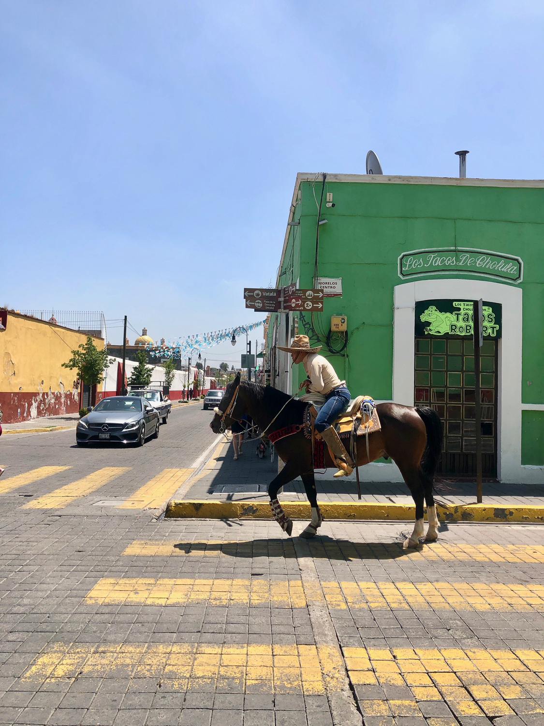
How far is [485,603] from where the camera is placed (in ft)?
14.3

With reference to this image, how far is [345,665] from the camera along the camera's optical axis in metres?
3.33

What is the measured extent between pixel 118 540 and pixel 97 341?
30761 millimetres

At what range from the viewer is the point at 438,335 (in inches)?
384

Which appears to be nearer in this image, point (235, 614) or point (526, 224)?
point (235, 614)

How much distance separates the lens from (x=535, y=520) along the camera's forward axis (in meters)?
7.32

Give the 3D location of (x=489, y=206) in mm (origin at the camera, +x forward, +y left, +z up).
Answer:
(10000, -4167, 2996)

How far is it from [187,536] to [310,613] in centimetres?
254

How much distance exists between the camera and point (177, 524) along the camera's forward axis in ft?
22.4

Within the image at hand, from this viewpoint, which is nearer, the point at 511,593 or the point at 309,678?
the point at 309,678

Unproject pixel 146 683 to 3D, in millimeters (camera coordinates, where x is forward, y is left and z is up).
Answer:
(3094, 745, -1895)

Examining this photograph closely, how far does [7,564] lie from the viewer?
5078mm

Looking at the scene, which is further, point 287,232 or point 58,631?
point 287,232

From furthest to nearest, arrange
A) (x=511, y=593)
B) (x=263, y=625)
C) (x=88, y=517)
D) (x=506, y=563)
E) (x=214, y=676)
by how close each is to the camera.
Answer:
1. (x=88, y=517)
2. (x=506, y=563)
3. (x=511, y=593)
4. (x=263, y=625)
5. (x=214, y=676)

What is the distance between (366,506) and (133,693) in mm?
4799

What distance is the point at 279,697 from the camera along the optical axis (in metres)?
2.98

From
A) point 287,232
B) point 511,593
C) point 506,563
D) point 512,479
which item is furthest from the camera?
point 287,232

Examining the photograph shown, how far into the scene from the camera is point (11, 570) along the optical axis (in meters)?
4.91

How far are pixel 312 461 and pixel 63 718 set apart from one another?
3.83 meters

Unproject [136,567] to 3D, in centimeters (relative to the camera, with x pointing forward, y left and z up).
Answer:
(509, 132, -199)

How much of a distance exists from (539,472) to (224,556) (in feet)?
22.2

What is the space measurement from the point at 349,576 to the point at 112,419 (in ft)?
37.5

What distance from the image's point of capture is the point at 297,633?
3768 mm
